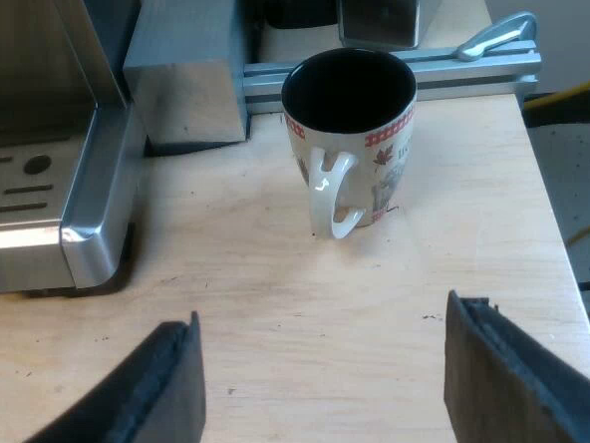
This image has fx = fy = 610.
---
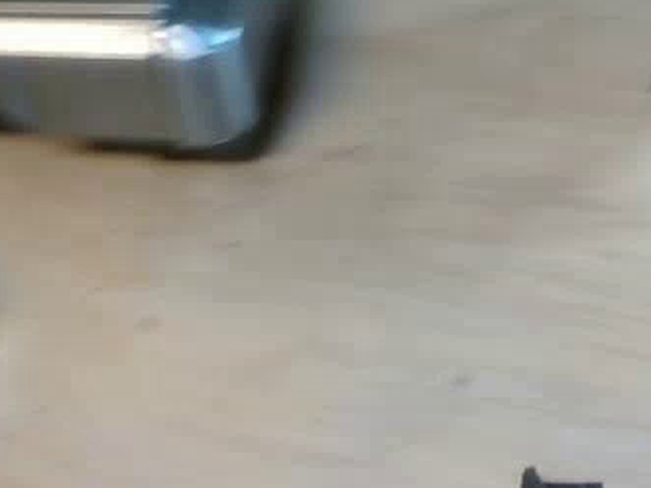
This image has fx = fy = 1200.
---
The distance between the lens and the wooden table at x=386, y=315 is 39cm.
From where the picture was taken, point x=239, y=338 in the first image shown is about 38cm away.
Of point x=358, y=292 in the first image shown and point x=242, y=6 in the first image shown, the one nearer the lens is point x=358, y=292 in the first image shown.
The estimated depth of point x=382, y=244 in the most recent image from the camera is 40cm.
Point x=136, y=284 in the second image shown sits 41cm from the camera.
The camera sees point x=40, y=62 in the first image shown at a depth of 43cm.
